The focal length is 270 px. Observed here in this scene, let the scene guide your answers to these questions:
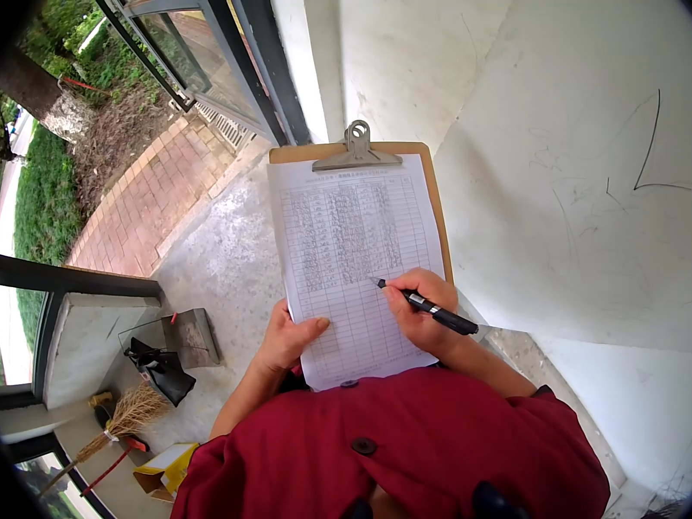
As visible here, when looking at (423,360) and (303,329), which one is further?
(423,360)

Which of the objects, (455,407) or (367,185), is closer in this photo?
(455,407)

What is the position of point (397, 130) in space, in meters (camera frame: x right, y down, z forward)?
(0.202, -0.526, 0.977)

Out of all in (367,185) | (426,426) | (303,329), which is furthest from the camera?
(367,185)

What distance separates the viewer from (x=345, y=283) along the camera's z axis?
326 mm

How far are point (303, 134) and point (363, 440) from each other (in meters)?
1.615

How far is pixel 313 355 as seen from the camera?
31.5 centimetres

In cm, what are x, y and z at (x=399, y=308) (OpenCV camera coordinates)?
(5.7, 5.3, 27.9)

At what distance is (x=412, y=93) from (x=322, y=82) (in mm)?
412

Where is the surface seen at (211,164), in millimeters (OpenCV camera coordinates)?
(-1450, -998, 2465)

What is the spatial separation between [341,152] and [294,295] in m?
0.190

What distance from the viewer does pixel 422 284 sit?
27.1 cm

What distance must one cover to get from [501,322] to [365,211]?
1.076m

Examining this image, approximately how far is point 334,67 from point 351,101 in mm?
213

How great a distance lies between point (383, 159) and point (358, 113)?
94.1cm

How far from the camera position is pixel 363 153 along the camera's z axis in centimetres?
32.5

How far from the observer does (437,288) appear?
26.6 centimetres

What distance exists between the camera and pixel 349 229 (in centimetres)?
33.0

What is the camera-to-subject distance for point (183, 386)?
40.79 inches

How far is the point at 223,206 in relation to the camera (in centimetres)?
157.1

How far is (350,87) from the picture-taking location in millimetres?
955

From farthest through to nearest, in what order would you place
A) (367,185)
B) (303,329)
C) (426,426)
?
(367,185) > (303,329) > (426,426)

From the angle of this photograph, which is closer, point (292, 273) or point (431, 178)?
point (292, 273)
